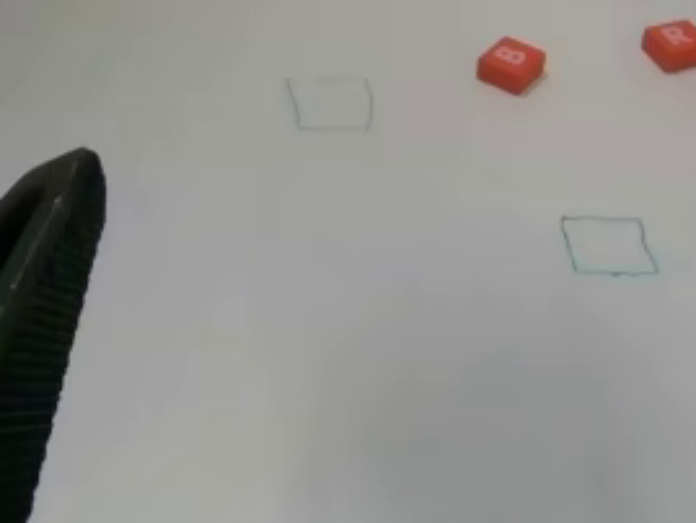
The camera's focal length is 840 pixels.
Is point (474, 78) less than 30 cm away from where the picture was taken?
Nope.
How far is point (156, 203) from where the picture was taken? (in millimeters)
442 mm.
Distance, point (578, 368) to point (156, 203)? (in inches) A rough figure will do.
9 in.
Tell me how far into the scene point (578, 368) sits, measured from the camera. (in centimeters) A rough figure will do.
37 cm.
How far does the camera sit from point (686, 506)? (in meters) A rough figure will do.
0.32 m.
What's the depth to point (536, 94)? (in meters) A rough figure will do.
0.49 m.
